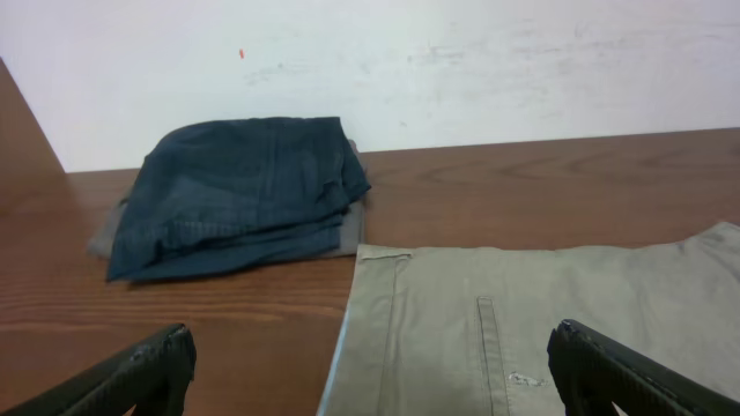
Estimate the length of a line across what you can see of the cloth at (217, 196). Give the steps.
Real span ≈ 25.8 cm
Opposite edges: (126, 208), (365, 179)
Span in the image = √((365 - 126)² + (208 - 179)²) = 241 px
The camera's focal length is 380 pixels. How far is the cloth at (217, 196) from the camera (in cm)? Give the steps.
Distance from the camera = focal length · real span / span in the image = 380 · 25.8 / 241 = 40.7 cm
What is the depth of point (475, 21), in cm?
50.2
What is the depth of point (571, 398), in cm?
8.4
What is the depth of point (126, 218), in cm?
37.3
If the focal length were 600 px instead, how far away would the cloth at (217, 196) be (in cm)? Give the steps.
Distance from the camera = focal length · real span / span in the image = 600 · 25.8 / 241 = 64.2 cm
